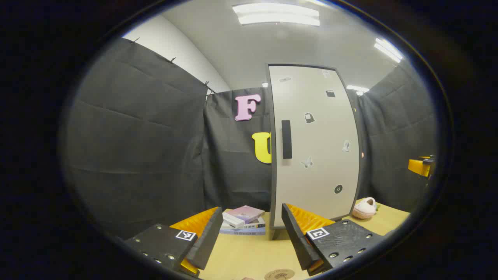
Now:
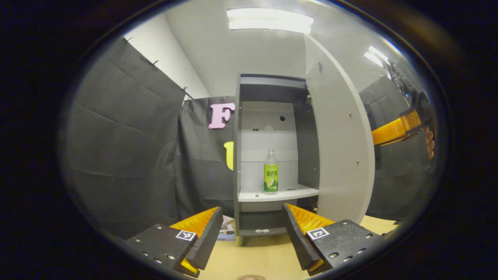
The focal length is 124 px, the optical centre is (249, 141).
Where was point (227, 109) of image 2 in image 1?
[252, 101]
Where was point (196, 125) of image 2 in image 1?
[222, 118]
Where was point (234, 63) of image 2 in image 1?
[251, 56]
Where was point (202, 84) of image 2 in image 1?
[221, 78]
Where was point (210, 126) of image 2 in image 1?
[236, 118]
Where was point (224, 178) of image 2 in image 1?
[253, 169]
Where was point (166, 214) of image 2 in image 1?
[192, 209]
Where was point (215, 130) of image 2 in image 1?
[242, 122]
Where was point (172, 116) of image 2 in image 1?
[197, 110]
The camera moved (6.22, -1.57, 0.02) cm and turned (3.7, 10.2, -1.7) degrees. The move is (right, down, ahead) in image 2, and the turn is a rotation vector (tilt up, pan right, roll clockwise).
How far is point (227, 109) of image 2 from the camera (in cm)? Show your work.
Same point in image 1: (252, 101)
Lens distortion: too large to triangulate
Estimated depth ≈ 134.8 cm
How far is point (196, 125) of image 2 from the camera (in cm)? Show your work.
Same point in image 1: (222, 118)
Lens distortion: small
With the camera's turn undone = (222, 118) rotated by (-3.7, -10.2, 1.7) degrees = (199, 124)
Parallax in x = 199 − 196 = 3 px, too small to triangulate
Estimated depth ≈ 124.5 cm
